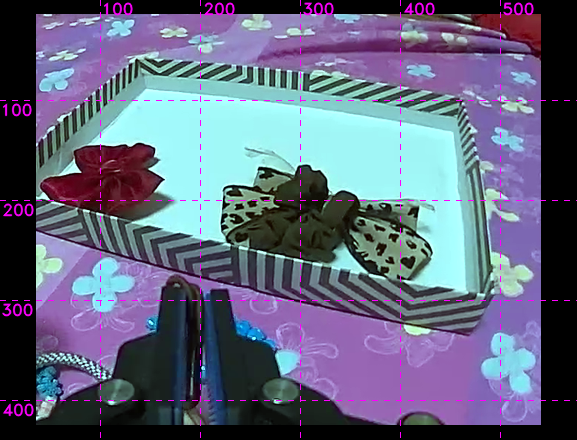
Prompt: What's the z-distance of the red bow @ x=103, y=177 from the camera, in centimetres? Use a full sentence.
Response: Looking through the camera, the red bow @ x=103, y=177 is about 30.2 cm away.

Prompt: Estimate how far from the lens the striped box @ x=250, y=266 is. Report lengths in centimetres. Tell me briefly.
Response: The striped box @ x=250, y=266 is at a depth of 25.0 cm.

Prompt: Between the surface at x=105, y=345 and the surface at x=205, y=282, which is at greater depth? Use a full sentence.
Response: In this photo, of the surface at x=105, y=345 and the surface at x=205, y=282, the more distant one is the surface at x=205, y=282.

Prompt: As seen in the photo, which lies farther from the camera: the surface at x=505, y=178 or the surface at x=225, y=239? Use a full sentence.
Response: As for the surface at x=505, y=178 and the surface at x=225, y=239, the farther away is the surface at x=505, y=178.

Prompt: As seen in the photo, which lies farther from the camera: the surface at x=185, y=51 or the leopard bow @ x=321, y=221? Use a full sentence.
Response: Of the surface at x=185, y=51 and the leopard bow @ x=321, y=221, the camera is farther from the surface at x=185, y=51.

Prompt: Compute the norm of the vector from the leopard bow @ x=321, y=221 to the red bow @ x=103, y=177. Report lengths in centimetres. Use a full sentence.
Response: The leopard bow @ x=321, y=221 and the red bow @ x=103, y=177 are 15.6 cm apart.

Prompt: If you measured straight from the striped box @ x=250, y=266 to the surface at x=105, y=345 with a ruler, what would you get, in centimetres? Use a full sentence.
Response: Taking depth into account, the striped box @ x=250, y=266 and the surface at x=105, y=345 are 9.3 cm apart.

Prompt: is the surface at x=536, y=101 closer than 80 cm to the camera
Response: Yes

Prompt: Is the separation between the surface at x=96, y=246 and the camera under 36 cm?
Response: Yes

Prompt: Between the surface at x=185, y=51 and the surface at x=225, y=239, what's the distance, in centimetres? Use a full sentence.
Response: The surface at x=185, y=51 and the surface at x=225, y=239 sit about 30.1 cm from each other.

